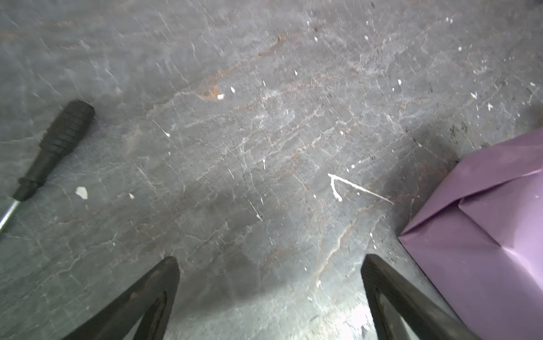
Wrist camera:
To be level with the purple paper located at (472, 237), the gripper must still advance 3.5 cm.
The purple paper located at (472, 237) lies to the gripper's right.
